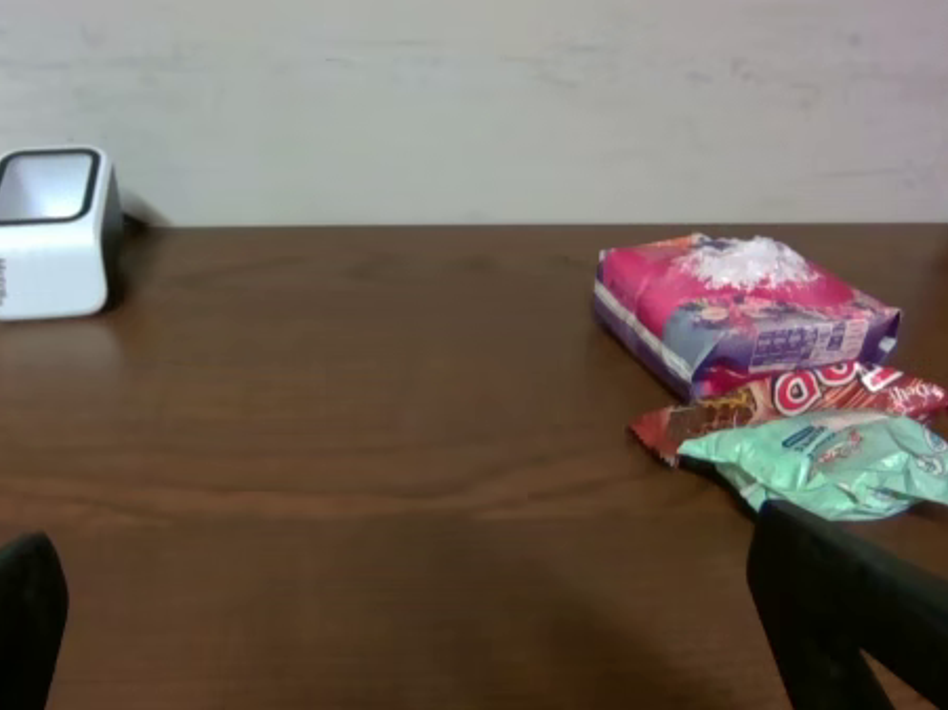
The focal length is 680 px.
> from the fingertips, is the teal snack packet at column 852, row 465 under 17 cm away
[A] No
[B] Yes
[A] No
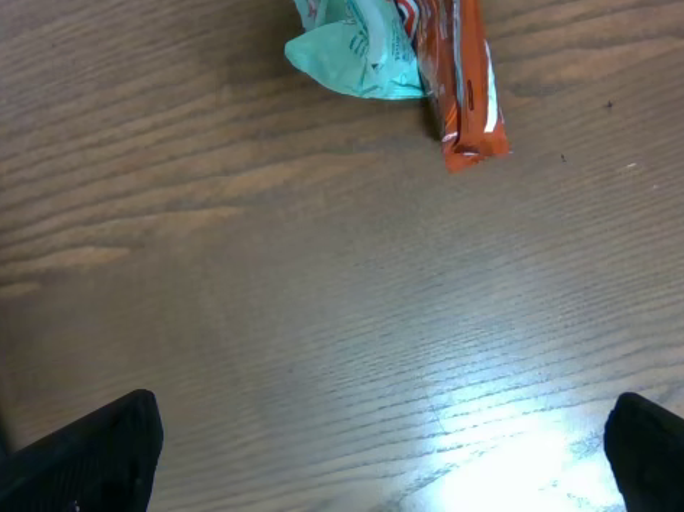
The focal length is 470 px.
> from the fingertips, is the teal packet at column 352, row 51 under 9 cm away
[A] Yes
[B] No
[B] No
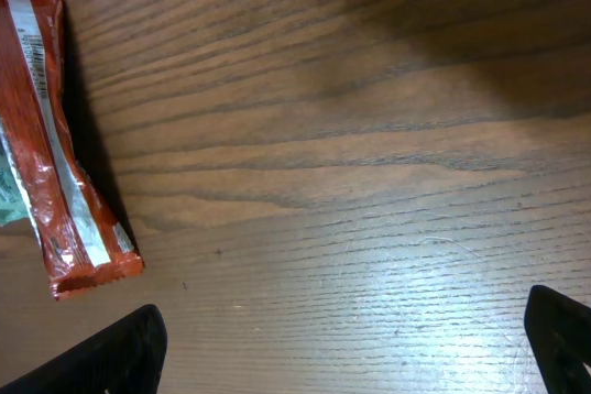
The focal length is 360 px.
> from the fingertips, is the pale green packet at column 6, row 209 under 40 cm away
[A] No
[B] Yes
[B] Yes
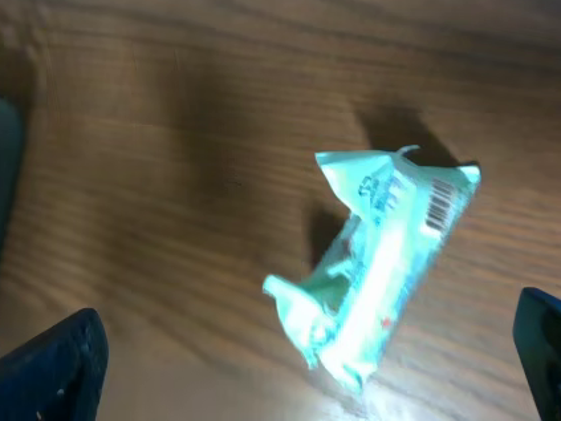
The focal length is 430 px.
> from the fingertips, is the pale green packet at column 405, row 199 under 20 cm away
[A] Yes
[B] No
[A] Yes
